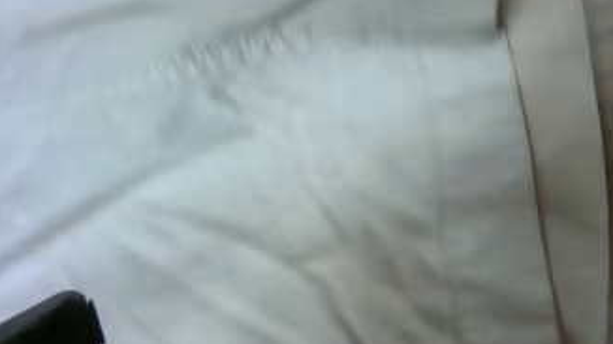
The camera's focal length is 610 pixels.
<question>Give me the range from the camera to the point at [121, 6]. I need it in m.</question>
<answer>around 0.239 m</answer>
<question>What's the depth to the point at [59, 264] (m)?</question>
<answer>around 0.266 m</answer>
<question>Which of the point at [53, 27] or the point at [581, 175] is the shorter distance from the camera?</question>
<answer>the point at [581, 175]</answer>
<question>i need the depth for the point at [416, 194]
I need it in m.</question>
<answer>around 0.199 m</answer>
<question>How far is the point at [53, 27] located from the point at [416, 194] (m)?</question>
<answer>around 0.162 m</answer>
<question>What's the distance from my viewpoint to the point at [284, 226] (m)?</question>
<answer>around 0.221 m</answer>
